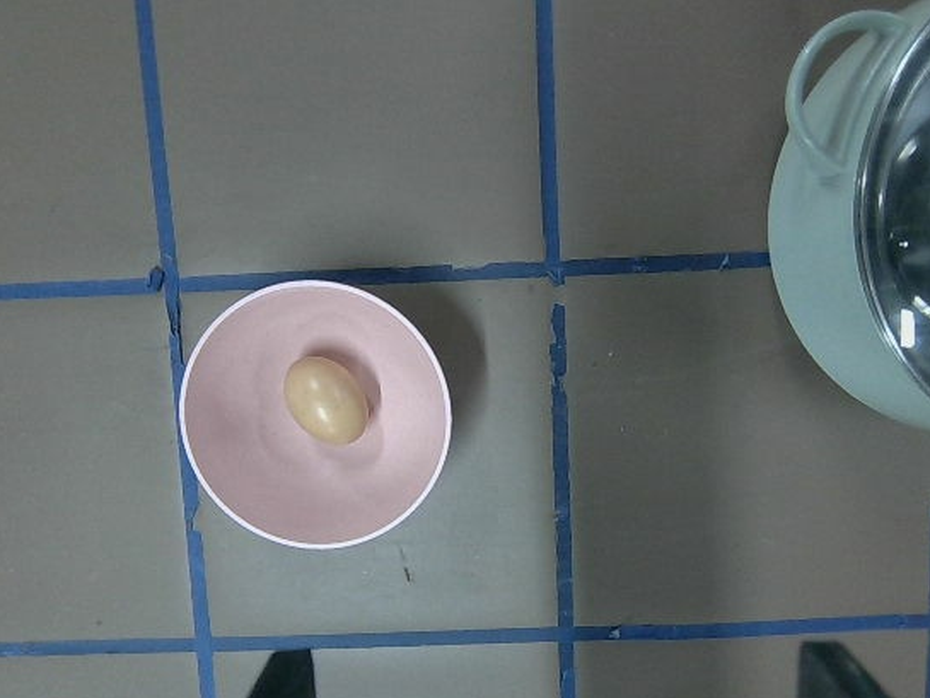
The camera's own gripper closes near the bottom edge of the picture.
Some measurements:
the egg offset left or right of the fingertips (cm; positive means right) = -11.1
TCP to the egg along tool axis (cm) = 31.2
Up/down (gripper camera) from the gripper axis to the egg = up
